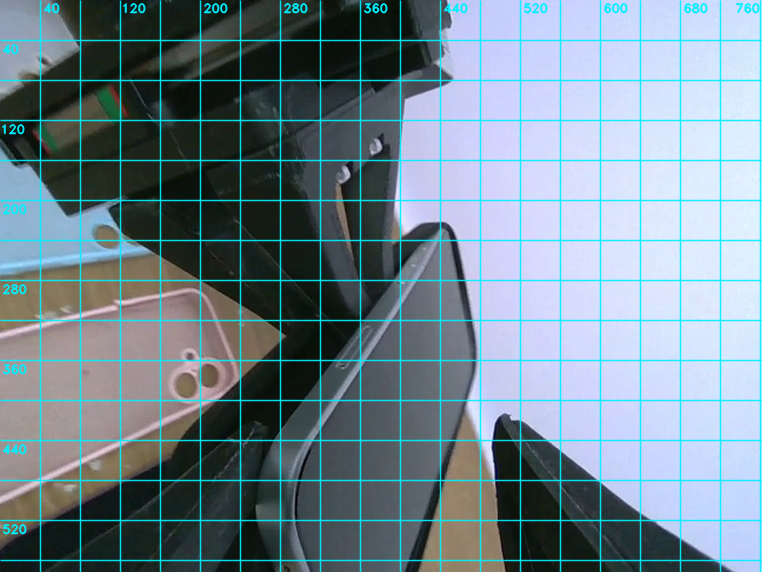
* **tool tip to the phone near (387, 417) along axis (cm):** 1.8
